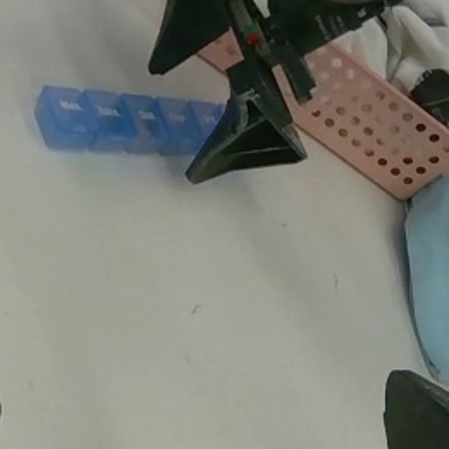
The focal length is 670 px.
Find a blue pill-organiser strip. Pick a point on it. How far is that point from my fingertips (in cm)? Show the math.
Where the fingertips would meet: at (187, 386), depth ≈ 14.9 cm
Blue pill-organiser strip: at (102, 121), depth ≈ 43.2 cm
Forward = object depth - fingertip depth = 43.2 - 14.9 = 28.3 cm
Right of the fingertips ≈ -5.9 cm
Down from the fingertips ≈ -13.4 cm
Total distance = √(forward² + right² + down²) = √(28.3² + (-5.9)² + (-13.4)²) = 31.9 cm
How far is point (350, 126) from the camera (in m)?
0.569
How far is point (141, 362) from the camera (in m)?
0.383
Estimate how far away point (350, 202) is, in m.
0.573
